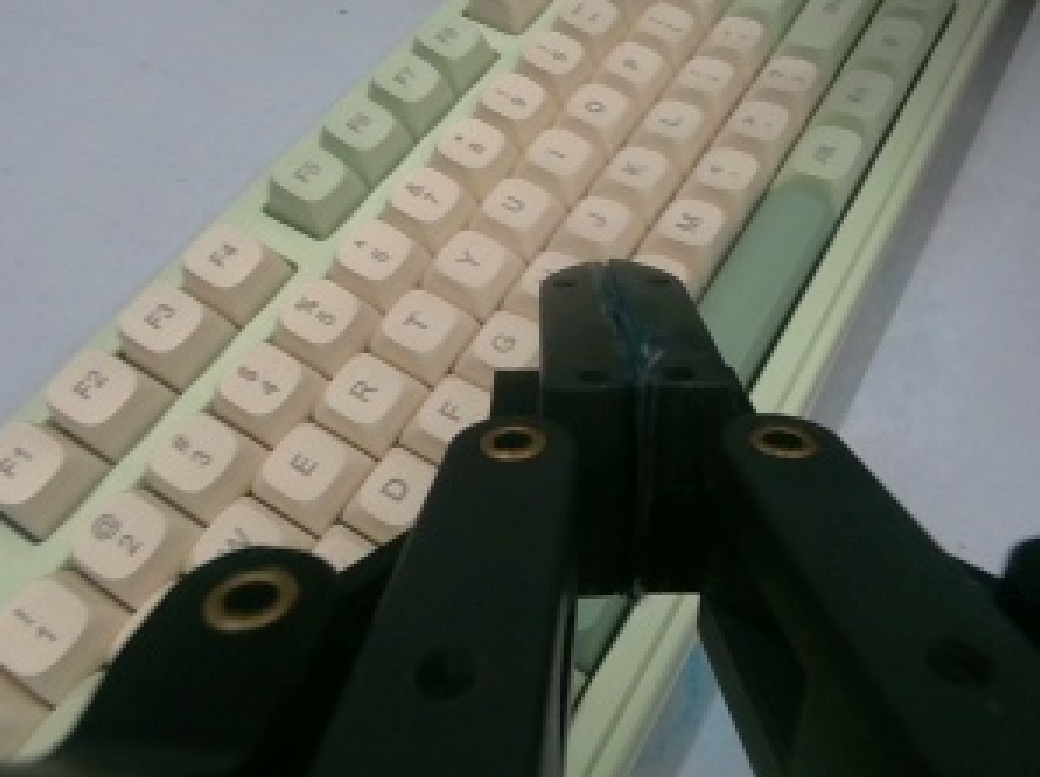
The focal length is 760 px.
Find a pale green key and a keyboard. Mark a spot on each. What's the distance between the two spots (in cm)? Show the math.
Pale green key: at (320, 190), depth ≈ 17.6 cm
Keyboard: at (670, 113), depth ≈ 19.0 cm
Offset across the image ≈ 8.6 cm
Depth offset = 19.0 − 17.6 = 1.4 cm
Straight-line distance = √(offset across the image² + depth offset²) = √(8.6² + 1.4²) = 8.7 cm
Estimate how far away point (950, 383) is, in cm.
17.9
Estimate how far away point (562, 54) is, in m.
0.199
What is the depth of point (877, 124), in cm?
18.7
